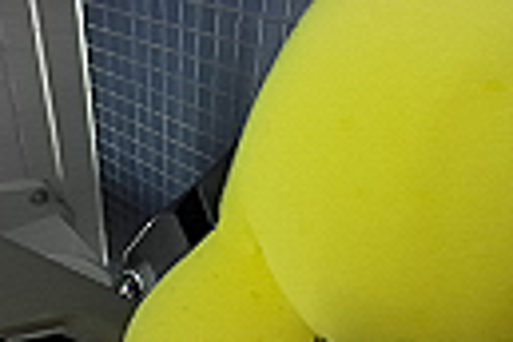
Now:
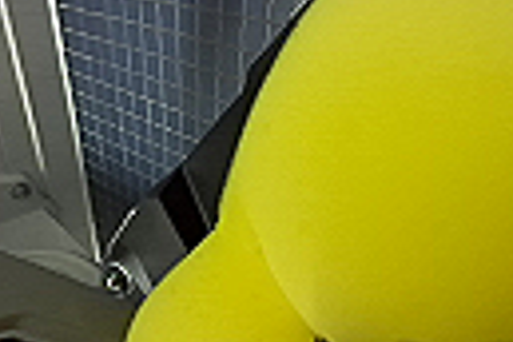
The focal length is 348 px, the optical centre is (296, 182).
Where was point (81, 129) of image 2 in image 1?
[99, 140]
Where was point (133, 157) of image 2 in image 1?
[146, 169]
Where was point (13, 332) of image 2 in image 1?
[61, 328]
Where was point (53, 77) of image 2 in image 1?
[77, 89]
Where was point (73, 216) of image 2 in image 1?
[86, 222]
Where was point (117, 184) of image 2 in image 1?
[129, 193]
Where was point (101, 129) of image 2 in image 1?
[119, 141]
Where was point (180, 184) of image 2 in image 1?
[193, 199]
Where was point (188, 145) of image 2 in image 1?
[202, 162]
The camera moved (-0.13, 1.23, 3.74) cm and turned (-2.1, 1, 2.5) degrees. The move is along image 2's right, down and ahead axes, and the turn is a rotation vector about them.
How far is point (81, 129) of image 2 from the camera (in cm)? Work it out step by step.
In image 1: (99, 140)
Lens distortion: small
With the camera's turn undone = (99, 140) rotated by (2.1, -1, -2.5) degrees = (88, 135)
Shift in x = 88 - 81 = 7 px, too small to triangulate
Depth ≈ 100.1 cm
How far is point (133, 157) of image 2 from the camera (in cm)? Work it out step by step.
In image 1: (146, 169)
Lens distortion: small
With the camera's turn undone = (146, 169) rotated by (2.1, -1, -2.5) degrees = (138, 163)
Shift in y = 163 - 157 = 6 px, too small to triangulate
Depth ≈ 90.5 cm
